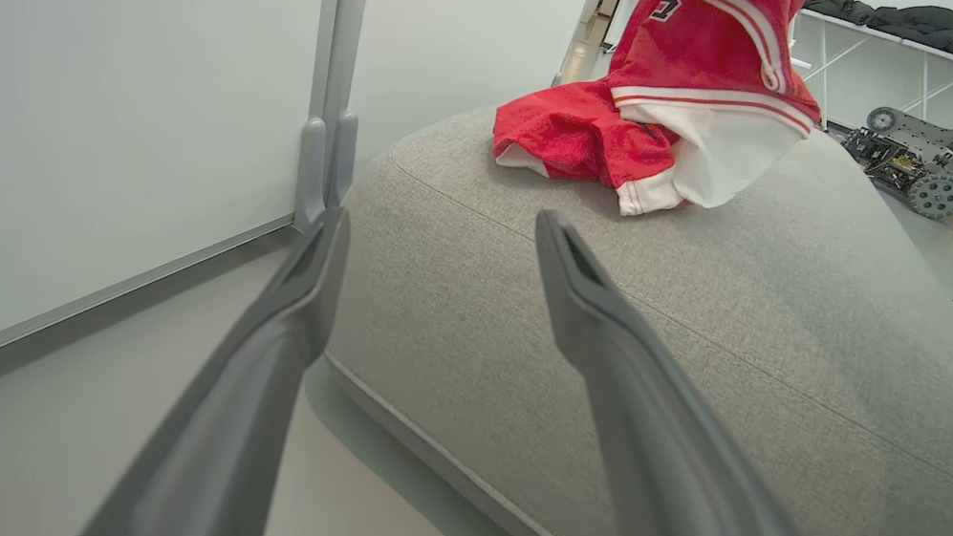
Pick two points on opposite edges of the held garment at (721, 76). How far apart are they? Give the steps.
True size ≈ 16.5 cm
Endpoints: (634, 11), (804, 139)
Size in the image = sqrt((804 - 634)^2 + (139 - 11)^2) = 213 px
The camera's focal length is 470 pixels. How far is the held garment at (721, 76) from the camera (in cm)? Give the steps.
Distance = focal length * true size / size in the image = 470 * 16.5 / 213 = 36.4 cm
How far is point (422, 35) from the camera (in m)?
0.788
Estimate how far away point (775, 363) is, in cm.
28.5
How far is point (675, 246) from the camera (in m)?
0.344
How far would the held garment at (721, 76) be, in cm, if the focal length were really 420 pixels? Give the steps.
Distance = focal length * true size / size in the image = 420 * 16.5 / 213 = 32.5 cm
